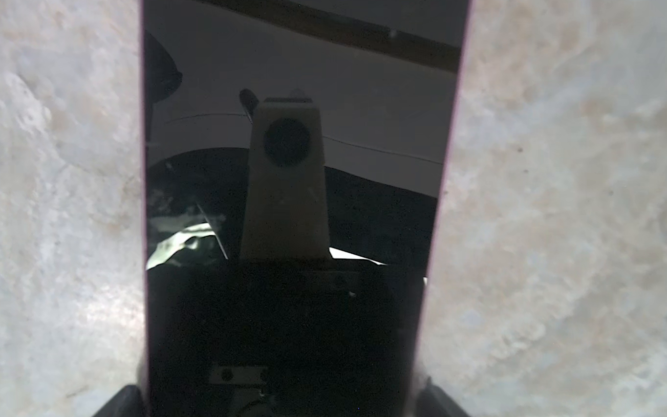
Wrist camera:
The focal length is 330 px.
Estimate the real-world distance between the spot at (665, 134) and the spot at (228, 188). No need to be exact. Spell it out.
eleven centimetres

Give me the direct distance from the spot at (390, 413) to the spot at (296, 250). No need to be exact. Spell it out.
five centimetres

Please tell me the depth of the spot at (324, 148) as seen from the camera. No need to be exact. Spell it out.
eight centimetres

The spot at (296, 250) closer than 4 centimetres to the lens? Yes or no?
no

